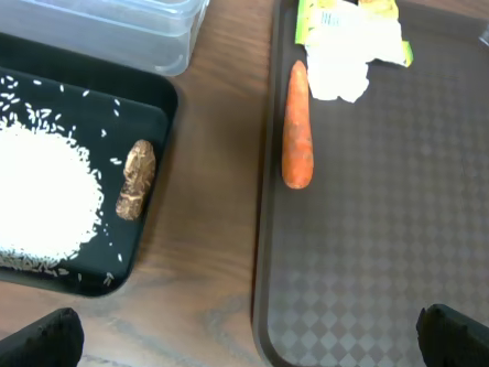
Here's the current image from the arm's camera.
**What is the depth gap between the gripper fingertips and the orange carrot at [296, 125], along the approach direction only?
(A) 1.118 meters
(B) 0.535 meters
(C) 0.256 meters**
C

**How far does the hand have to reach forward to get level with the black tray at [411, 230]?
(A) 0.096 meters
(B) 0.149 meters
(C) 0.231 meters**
C

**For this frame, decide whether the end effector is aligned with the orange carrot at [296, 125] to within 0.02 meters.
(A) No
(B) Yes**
A

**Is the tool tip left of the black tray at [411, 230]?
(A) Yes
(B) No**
A

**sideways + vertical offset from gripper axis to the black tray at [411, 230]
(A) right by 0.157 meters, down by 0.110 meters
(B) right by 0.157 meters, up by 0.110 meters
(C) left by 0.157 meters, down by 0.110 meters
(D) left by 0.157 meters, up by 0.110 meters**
A

